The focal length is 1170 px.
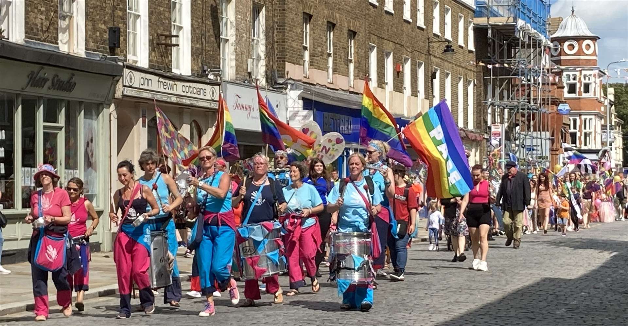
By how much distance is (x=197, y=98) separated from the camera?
983 inches

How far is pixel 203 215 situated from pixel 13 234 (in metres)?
7.88

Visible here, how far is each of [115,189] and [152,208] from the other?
425 inches

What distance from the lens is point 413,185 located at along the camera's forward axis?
17.6 meters

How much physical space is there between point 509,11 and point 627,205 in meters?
10.2

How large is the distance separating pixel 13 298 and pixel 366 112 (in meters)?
7.83

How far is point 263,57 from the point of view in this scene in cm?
2934

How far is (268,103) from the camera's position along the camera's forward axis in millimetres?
28609

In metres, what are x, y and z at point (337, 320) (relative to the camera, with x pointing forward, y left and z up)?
(11.38, -0.22, -1.53)

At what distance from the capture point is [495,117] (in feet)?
177

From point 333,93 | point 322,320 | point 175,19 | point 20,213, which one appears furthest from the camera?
point 333,93

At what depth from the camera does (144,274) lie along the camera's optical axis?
11.8 m

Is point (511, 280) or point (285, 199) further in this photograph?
point (511, 280)

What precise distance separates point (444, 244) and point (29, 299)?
1404cm

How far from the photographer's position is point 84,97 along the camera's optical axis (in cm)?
2120

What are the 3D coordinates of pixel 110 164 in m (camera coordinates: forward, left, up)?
(22.42, 3.90, -0.02)

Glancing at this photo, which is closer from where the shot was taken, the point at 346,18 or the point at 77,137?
the point at 77,137

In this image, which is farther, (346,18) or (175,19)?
(346,18)

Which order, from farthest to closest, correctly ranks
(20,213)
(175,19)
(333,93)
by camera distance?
(333,93)
(175,19)
(20,213)

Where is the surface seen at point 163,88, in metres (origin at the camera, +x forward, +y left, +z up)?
(23.36, 3.01, 1.49)

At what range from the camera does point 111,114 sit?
73.0 feet

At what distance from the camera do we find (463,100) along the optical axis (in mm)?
48188

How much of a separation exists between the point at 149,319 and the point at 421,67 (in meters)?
32.0
